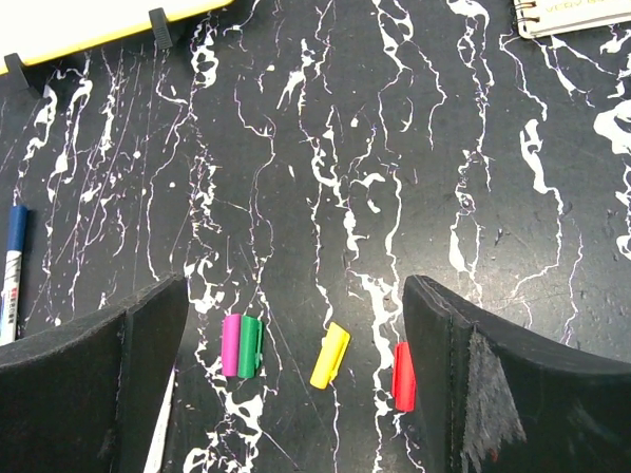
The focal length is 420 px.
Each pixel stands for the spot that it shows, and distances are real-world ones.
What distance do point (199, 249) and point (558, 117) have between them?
0.27 meters

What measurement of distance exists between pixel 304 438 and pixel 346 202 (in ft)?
0.53

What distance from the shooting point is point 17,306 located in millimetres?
347

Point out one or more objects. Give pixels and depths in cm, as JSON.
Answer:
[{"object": "blue-capped pen", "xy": [13, 269], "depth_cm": 35.0}]

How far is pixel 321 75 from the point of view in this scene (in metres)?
0.33

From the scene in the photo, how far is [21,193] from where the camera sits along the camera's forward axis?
1.242 feet

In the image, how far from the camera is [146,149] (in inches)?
13.94

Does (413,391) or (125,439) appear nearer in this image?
(125,439)

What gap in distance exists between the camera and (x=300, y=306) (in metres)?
0.29

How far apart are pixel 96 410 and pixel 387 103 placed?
0.28 meters

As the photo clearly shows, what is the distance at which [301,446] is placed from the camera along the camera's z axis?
26.7 centimetres

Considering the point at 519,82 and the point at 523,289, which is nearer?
the point at 523,289

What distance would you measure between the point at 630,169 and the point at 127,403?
300 mm

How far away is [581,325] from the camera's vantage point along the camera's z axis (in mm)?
243

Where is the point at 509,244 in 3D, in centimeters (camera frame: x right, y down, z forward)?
(12.4, 0.5, 26.4)

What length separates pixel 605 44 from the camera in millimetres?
277

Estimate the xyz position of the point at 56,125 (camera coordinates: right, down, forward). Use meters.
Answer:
(-0.244, -0.105, 0.387)

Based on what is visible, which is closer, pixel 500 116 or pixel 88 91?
pixel 500 116
